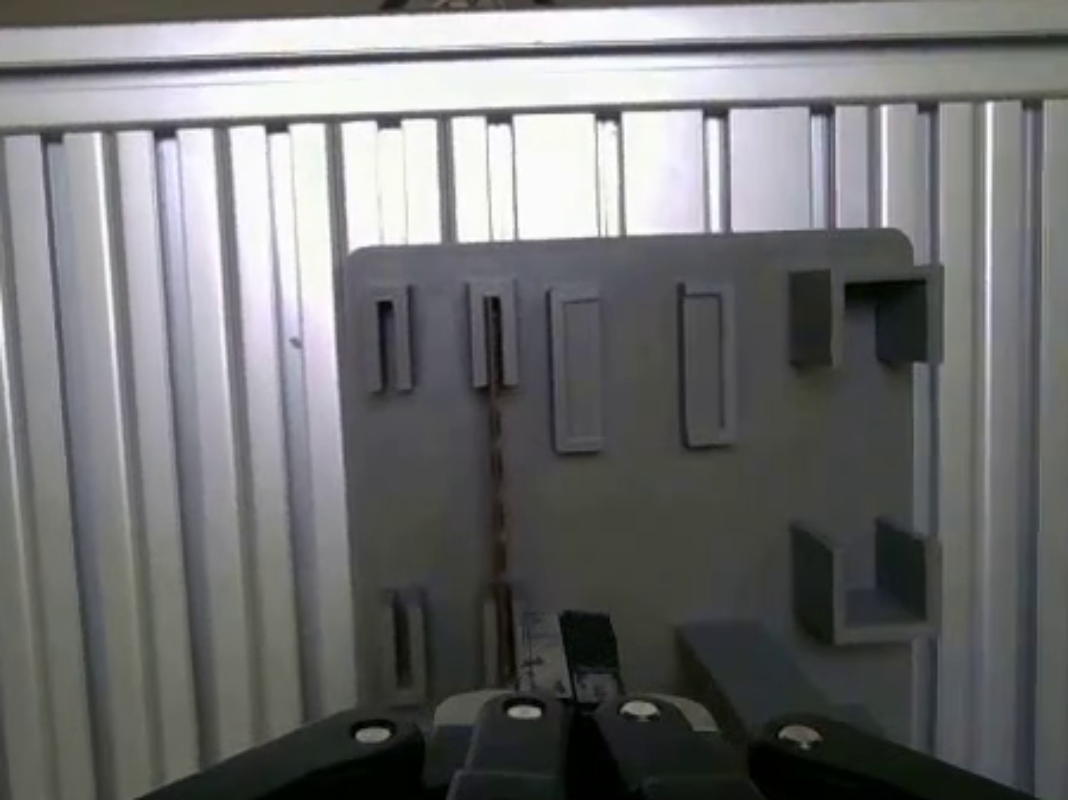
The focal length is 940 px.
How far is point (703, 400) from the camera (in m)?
0.33
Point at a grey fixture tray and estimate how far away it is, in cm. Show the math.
Location: (708, 392)
Edges: (350, 484), (912, 484)
Size in the image = 912 - 350 = 562 px
Actual size ~ 20.7 cm
Depth = focal length * actual size / size in the image = 940 * 20.7 / 562 = 34.6 cm
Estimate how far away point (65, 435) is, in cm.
33.8
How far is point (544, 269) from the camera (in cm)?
33.2
